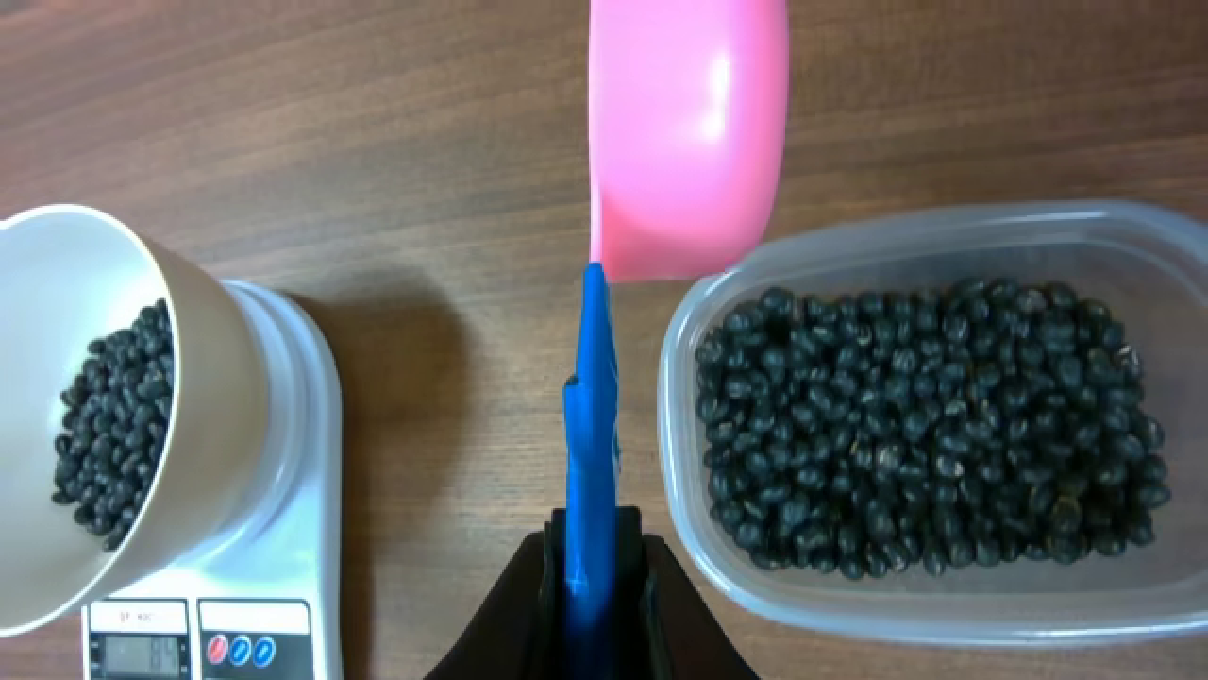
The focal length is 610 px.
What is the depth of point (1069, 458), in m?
0.197
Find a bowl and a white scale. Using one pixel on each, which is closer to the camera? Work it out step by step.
Bowl: pixel (1114, 246), depth ≈ 18.5 cm
White scale: pixel (229, 616), depth ≈ 28.9 cm
Comparison: 18.5 < 28.9
Answer: bowl
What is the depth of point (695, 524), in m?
0.184
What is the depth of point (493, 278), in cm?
30.1
